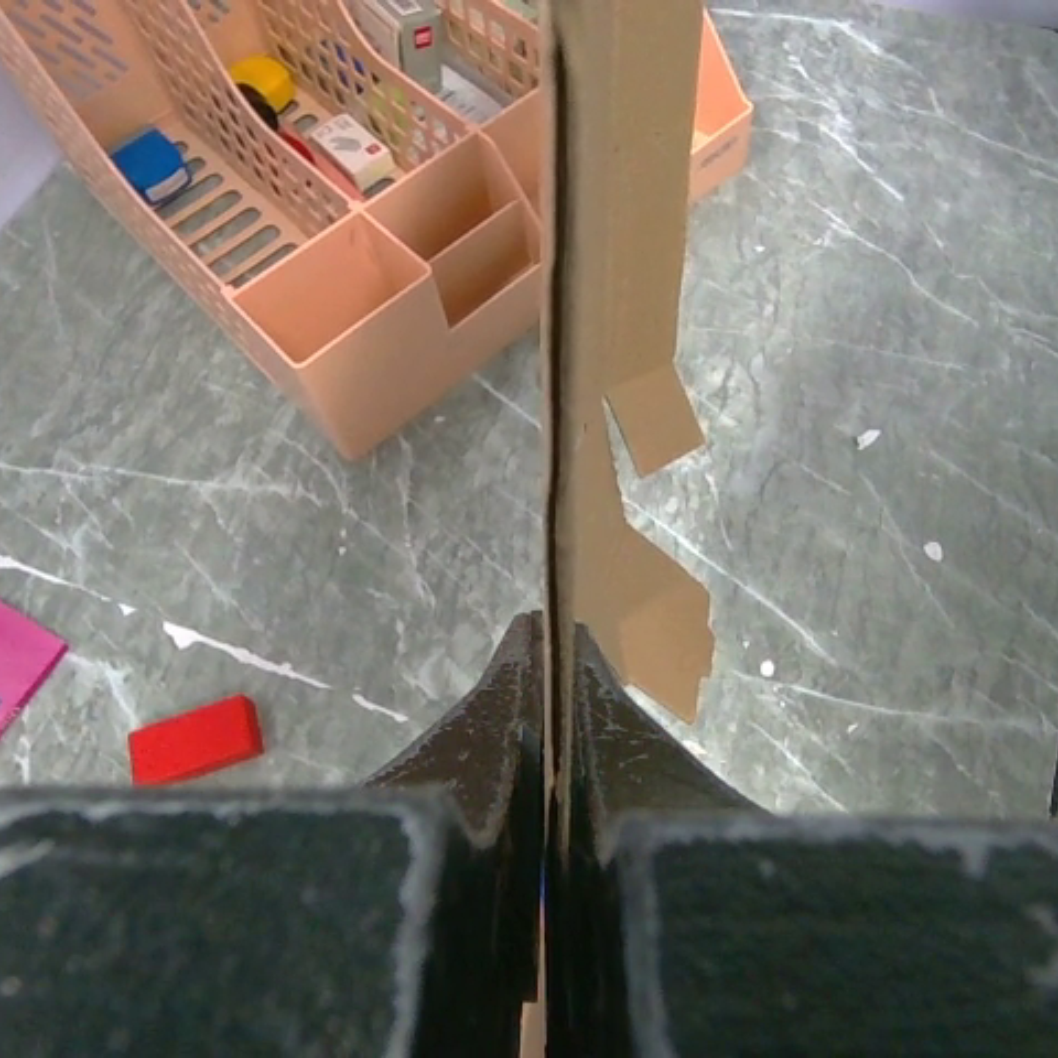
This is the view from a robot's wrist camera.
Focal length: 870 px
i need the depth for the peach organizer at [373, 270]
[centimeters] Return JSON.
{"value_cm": 47.2}
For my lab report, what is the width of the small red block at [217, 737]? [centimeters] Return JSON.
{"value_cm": 3.0}
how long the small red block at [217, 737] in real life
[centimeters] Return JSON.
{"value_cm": 6.2}
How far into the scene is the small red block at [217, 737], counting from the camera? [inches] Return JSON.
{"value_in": 16.0}
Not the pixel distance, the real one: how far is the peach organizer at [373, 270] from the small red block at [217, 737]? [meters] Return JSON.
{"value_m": 0.257}
